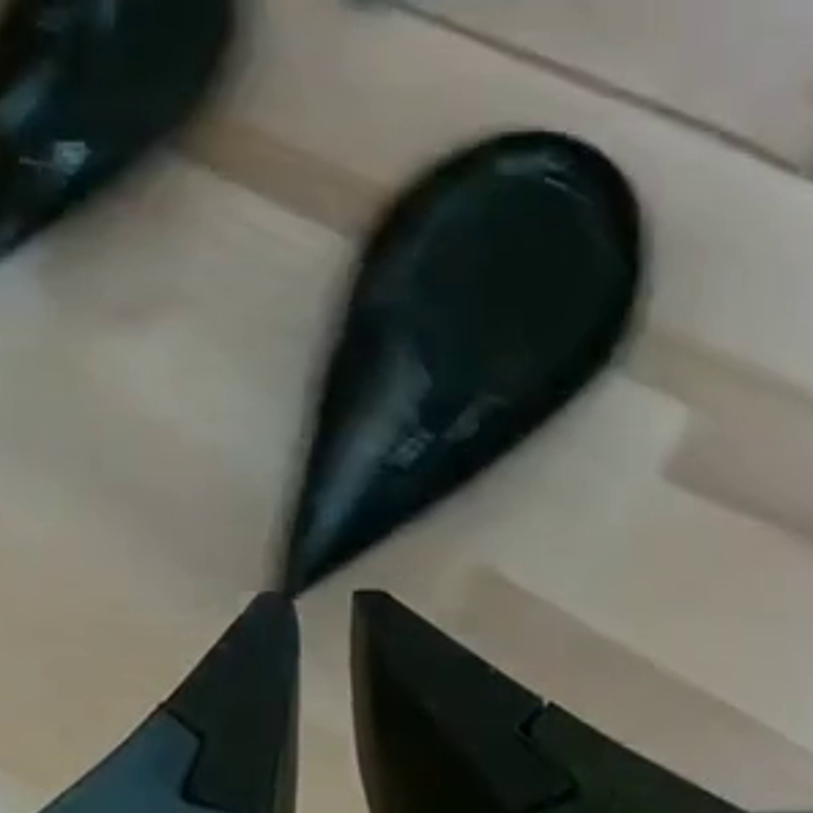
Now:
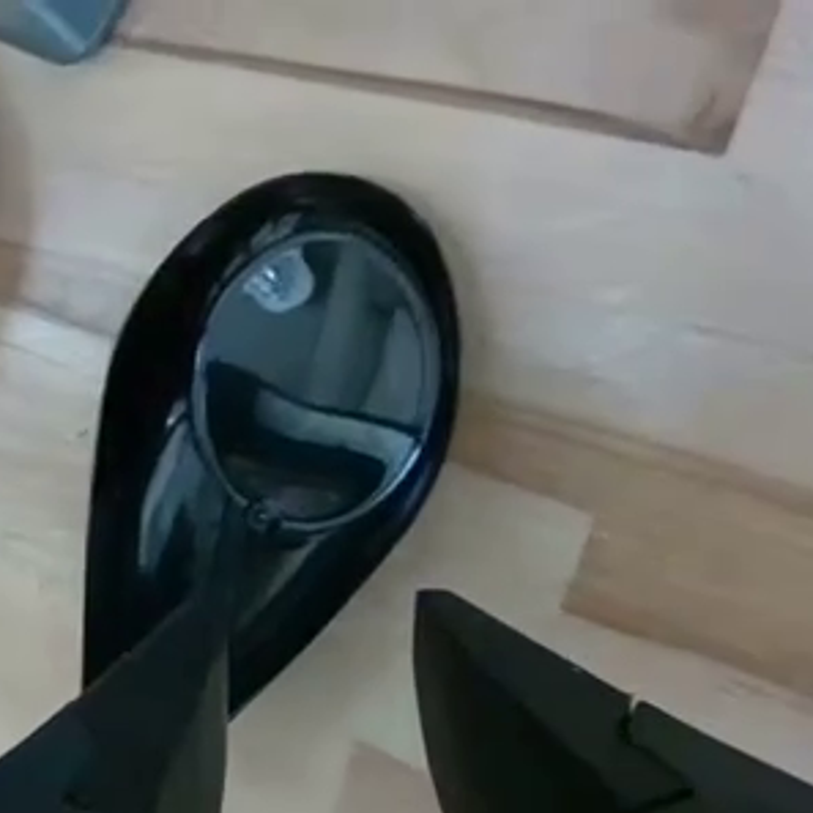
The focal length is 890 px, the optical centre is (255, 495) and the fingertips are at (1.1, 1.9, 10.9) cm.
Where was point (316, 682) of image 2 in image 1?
[448, 523]
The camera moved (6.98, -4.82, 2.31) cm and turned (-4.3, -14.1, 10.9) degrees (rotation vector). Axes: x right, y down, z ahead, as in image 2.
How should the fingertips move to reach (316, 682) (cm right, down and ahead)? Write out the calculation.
Same point in image 1: (448, 523)
Lens distortion: small
Corrected for the turn = (448, 523) rotated by (4.3, 14.1, -10.9) degrees = (690, 393)
Parallax in x = 690 − 316 = 374 px
Pixels from centre = 690 − 255 = 435 px
Depth = (focal length × move right − pixels from centre × move ahead) / parallax = (890 × 6.98 − 435 × 2.31) / 374 = (6212.2 − 1004.85) / 374 = 5207.35 / 374 = 13.9 cm
Right of the camera = (x − centre x) × depth / focal length = (316 − 255) × 13.9 / 890 = 1.0 cm
Down from the camera = (y − centre y) × depth / focal length = (682 − 495) × 13.9 / 890 = 2.9 cm
Offset = (right, down, depth) − fingertips = (1.0, 2.9, 13.9) − (1.1, 1.9, 10.9) = (-0.1, 1.0, 3.0) cm
Between the fingers? no
